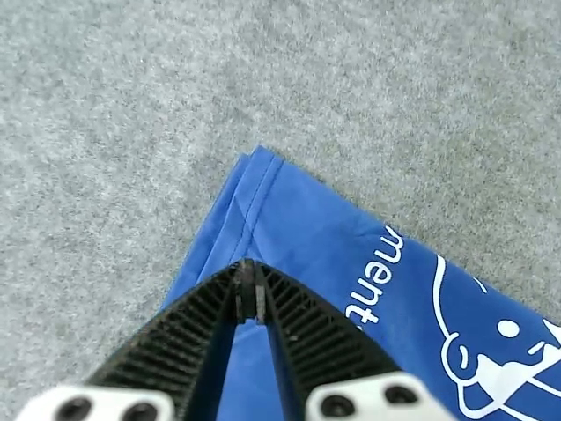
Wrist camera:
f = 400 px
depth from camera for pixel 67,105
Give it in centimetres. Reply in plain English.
Maybe 22 cm.

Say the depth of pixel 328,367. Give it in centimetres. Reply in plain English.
Maybe 8 cm.

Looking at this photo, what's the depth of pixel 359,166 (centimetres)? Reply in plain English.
23 cm.

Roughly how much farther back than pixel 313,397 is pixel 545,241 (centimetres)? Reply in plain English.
15 cm more distance.

